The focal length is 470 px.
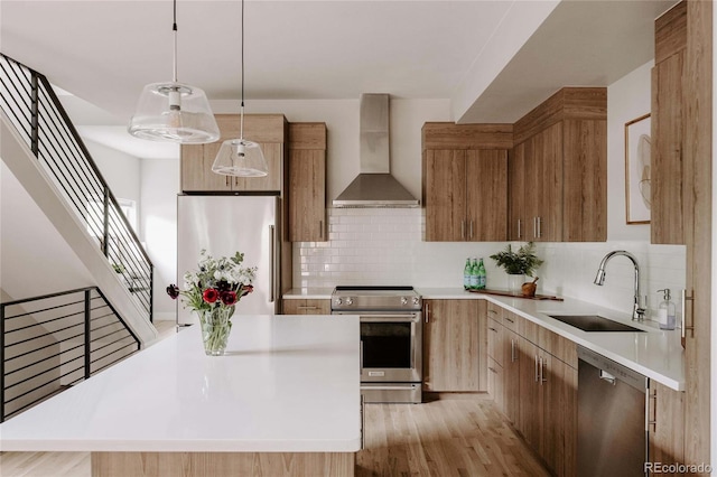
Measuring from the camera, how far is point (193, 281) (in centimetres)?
215

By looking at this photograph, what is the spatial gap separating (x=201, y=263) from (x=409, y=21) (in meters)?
2.06

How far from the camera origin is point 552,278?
4.16 meters

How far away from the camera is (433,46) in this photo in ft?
11.3

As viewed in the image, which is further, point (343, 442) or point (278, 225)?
point (278, 225)

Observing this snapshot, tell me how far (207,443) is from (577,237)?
2803 mm

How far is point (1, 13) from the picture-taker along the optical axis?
2943mm

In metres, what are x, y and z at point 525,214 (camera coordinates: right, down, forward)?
(1.45, -0.21, 4.08)

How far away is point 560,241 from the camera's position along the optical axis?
333 centimetres

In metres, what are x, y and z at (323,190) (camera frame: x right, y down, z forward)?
(-0.34, -0.46, 4.55)

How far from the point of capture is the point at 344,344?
2410 millimetres

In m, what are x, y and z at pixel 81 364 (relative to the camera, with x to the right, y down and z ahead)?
(-2.94, 1.34, 4.98)

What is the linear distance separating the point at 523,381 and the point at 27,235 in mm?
3799

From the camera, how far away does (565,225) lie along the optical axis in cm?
330

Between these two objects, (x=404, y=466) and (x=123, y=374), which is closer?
(x=123, y=374)

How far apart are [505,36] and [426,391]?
2.97 metres

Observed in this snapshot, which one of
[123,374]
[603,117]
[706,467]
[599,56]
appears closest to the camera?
[706,467]

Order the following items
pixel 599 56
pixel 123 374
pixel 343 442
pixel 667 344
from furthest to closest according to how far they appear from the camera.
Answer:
pixel 599 56, pixel 667 344, pixel 123 374, pixel 343 442

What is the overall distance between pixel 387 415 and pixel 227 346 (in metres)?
1.98

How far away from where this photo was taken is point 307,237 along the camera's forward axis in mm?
4539

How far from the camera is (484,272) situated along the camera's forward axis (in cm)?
468

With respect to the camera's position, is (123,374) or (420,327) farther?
(420,327)

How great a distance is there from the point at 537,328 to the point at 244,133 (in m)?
3.00
